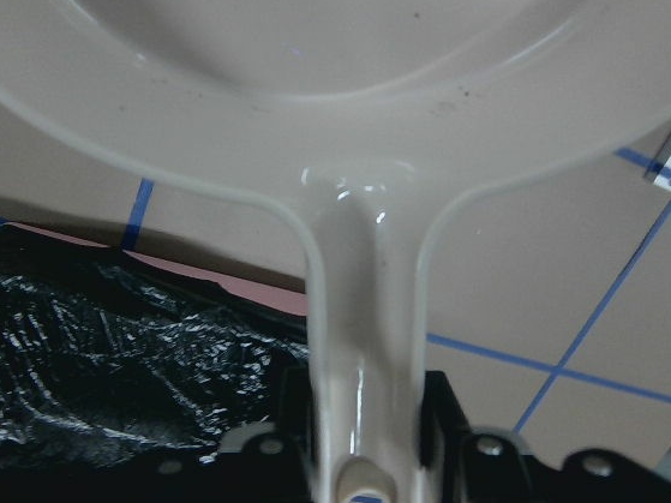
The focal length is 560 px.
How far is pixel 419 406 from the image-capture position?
147mm

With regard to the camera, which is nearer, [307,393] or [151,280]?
[307,393]

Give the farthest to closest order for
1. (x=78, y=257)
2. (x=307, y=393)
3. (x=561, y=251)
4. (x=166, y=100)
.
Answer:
(x=561, y=251)
(x=78, y=257)
(x=166, y=100)
(x=307, y=393)

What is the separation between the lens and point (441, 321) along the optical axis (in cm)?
56.2

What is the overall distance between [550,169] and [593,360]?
562mm

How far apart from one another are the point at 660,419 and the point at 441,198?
717 millimetres

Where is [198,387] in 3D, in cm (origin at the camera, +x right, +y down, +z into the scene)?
(-12.6, 12.5, 51.3)

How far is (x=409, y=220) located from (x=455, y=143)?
0.030m

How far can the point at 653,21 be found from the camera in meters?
0.167

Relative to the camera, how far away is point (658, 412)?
0.700 m

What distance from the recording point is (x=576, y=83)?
0.167 metres

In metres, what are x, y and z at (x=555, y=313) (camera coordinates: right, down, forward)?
(0.231, 0.066, 0.591)

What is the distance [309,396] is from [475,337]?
0.474 m

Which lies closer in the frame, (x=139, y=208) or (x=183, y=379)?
(x=139, y=208)

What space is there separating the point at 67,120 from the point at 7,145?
32.6cm

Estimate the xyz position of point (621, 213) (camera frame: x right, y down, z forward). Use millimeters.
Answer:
(279, -38, 553)

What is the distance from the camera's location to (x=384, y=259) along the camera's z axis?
0.149m

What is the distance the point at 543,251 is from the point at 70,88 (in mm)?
492

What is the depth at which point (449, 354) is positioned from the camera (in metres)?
0.584

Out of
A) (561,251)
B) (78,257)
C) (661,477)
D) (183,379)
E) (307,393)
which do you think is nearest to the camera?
(661,477)

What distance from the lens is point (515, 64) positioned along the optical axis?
0.179 metres

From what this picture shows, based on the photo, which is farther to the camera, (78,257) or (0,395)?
(0,395)

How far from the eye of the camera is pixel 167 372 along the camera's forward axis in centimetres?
49.9
